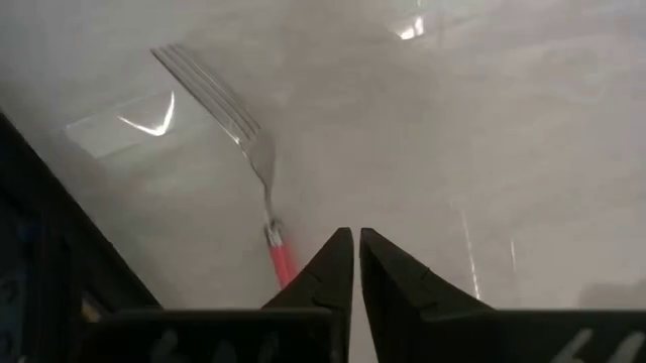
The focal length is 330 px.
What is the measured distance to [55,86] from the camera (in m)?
0.131

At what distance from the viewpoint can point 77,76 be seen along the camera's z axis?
12.9cm

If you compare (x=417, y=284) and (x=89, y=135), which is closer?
(x=417, y=284)

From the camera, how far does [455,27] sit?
120 millimetres

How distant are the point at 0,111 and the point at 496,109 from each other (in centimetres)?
20.6

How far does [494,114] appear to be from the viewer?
0.135 m

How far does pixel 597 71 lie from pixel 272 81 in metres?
0.128

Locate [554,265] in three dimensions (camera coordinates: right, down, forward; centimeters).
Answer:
(12.3, 4.4, 17.4)

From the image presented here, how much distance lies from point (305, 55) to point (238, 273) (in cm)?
11.9

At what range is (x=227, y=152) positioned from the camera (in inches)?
5.69

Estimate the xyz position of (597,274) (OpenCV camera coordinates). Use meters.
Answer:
(0.148, 0.049, 0.177)

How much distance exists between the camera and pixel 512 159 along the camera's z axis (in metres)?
0.145

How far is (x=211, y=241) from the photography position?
0.551 feet

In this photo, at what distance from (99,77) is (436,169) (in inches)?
5.76

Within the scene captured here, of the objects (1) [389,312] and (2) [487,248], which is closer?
(1) [389,312]

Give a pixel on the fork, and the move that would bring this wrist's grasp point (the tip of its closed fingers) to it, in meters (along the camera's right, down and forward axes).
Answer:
[264,192], offset (-0.039, -0.016, 0.045)

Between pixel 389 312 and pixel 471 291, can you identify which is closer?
pixel 389 312

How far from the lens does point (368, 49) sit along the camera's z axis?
0.124 m
